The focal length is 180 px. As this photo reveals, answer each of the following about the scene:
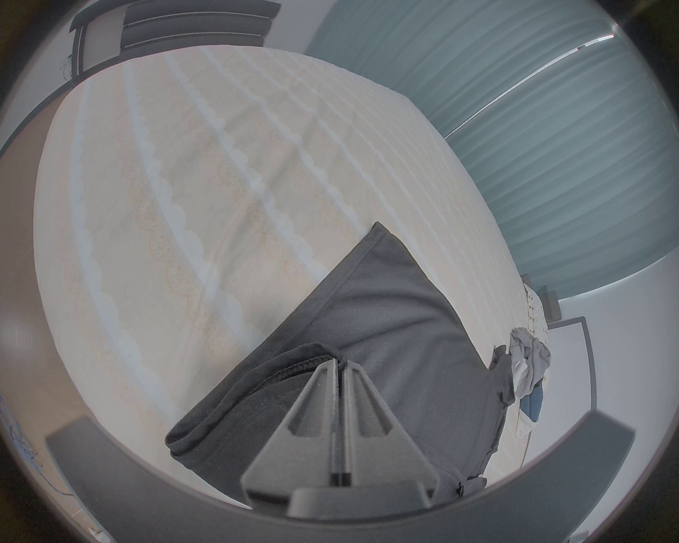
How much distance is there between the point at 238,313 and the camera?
0.387ft

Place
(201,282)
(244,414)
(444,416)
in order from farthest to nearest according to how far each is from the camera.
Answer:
(444,416), (201,282), (244,414)

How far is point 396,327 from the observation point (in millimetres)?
184

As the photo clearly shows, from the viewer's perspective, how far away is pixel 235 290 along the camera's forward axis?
0.122 meters

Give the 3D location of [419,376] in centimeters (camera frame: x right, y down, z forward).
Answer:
(9.3, 12.0, 18.2)

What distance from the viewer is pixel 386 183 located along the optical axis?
0.884ft

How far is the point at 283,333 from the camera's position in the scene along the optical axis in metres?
0.129

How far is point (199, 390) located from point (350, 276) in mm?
152

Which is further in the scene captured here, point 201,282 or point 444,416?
point 444,416

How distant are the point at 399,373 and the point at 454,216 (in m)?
0.409

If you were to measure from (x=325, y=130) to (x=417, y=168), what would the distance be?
0.804 feet

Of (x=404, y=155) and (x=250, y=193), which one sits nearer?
(x=250, y=193)

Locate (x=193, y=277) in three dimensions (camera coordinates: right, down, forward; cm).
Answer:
(-10.1, 0.4, 10.8)

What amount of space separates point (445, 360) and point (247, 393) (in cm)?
23.9

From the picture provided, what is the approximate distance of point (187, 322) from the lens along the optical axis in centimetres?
9.8

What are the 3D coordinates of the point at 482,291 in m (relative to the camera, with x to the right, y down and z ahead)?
(0.350, 0.049, 0.373)

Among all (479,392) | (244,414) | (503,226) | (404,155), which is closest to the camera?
(244,414)

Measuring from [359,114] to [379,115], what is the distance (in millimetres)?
120

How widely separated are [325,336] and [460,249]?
370 mm

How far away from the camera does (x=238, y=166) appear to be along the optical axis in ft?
0.485

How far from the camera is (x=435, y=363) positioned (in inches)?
7.96

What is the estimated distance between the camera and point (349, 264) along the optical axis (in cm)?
17.8

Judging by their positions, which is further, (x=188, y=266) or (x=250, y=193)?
(x=250, y=193)
